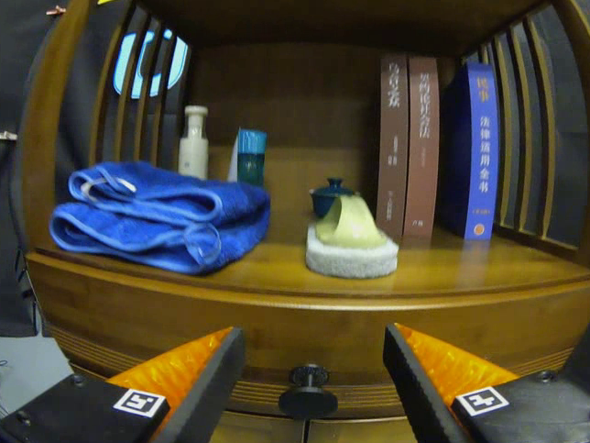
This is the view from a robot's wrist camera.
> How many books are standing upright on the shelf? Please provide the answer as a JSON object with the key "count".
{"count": 3}
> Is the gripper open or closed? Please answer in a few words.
The gripper is open.
> Work out how far the white sponge near [352, 253] is from the camera's viewpoint. Measure in m.
Somewhere near 0.207 m.
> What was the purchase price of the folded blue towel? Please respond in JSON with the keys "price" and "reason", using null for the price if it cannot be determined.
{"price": null, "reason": "The price of the towel cannot be determined from the photo."}
> Could you tell me how far apart the white sponge near [352, 253] and the point at [166, 206] really are, in m?
About 0.148 m.
